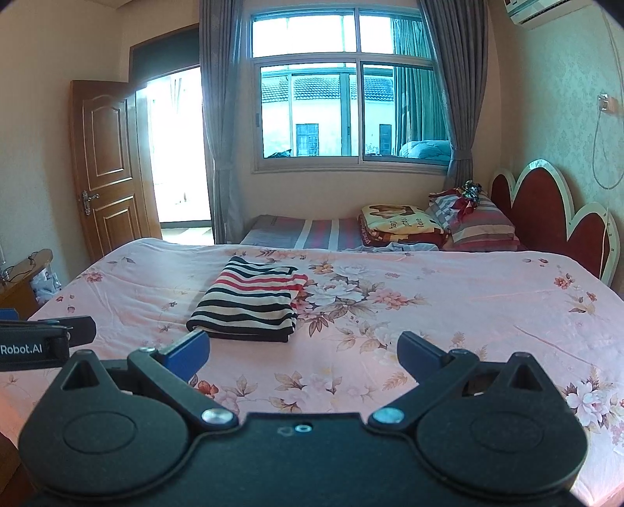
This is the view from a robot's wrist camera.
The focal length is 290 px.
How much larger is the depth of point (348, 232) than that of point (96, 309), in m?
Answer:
Estimated 1.35 meters.
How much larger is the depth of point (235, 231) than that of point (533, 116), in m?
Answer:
Estimated 0.94 meters.
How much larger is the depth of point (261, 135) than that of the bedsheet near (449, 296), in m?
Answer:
Estimated 1.52 meters.
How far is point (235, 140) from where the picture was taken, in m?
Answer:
2.12 meters, roughly.
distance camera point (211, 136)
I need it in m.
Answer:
The depth is 2.00 meters.
